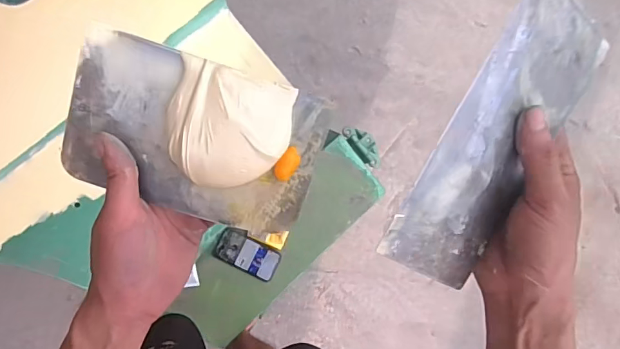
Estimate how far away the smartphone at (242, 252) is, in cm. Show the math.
Opposite edges: (217, 238), (277, 267)
Physical size across the line of sight ≈ 15.2 cm
Size in the image = √((277 − 217)² + (267 − 238)²) = 67 px
Focal length ≈ 450 px
Distance = focal length × physical size ÷ size in the image = 450 × 15.2 ÷ 67 = 102.1 cm
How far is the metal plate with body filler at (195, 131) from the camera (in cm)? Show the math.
Opposite edges: (71, 94), (312, 174)
Physical size across the line of sight ≈ 17.0 cm
Size in the image = √((312 − 71)² + (174 − 94)²) = 254 px
Distance = focal length × physical size ÷ size in the image = 450 × 17.0 ÷ 254 = 30.1 cm
